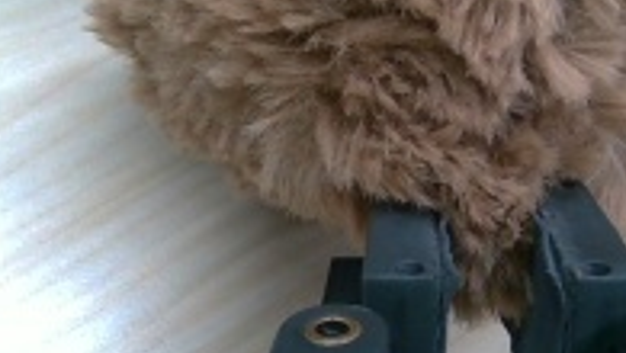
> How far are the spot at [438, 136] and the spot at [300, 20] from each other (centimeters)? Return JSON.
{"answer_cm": 2.3}
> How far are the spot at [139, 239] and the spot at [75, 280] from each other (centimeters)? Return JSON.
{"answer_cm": 1.6}
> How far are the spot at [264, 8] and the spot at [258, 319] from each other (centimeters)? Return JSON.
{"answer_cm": 8.0}
